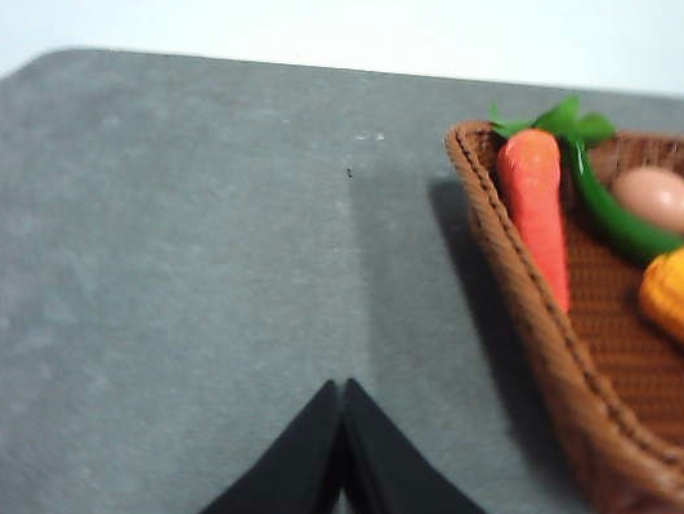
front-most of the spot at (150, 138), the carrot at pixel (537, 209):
carrot at pixel (537, 209)
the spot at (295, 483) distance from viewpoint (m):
0.081
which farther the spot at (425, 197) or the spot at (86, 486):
spot at (425, 197)
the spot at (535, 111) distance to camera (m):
0.642
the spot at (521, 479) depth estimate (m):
0.249
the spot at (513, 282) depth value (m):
0.266
